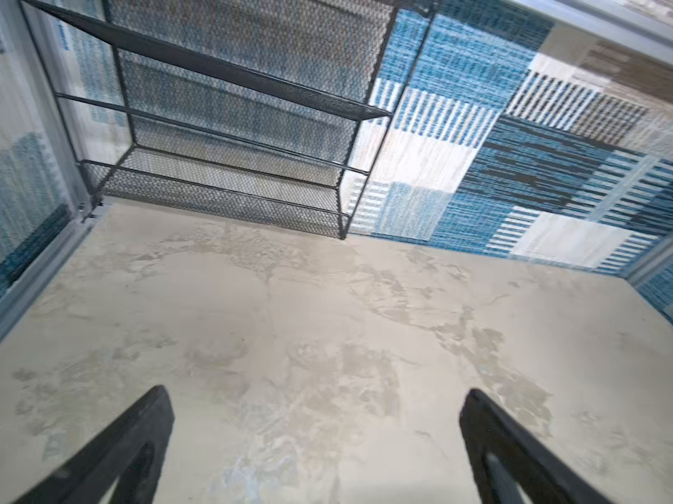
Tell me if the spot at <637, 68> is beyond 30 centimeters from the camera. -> yes
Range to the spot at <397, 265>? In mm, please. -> 518 millimeters
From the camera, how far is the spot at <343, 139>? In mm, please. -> 453 millimeters
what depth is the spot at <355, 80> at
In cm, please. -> 40.3 centimeters
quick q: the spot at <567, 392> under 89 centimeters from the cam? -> yes
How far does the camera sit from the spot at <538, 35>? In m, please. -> 0.392 meters
